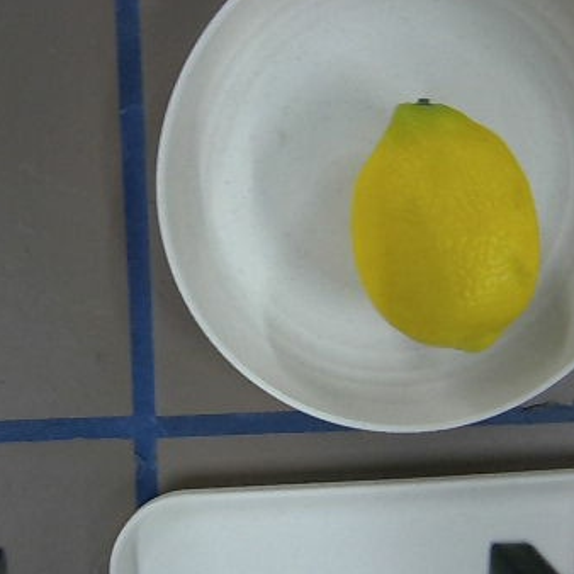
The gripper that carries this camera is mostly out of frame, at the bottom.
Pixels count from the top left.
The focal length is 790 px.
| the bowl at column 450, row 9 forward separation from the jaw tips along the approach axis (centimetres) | 17 |
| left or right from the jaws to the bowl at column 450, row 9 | right |
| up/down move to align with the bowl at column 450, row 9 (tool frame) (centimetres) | 15 up |
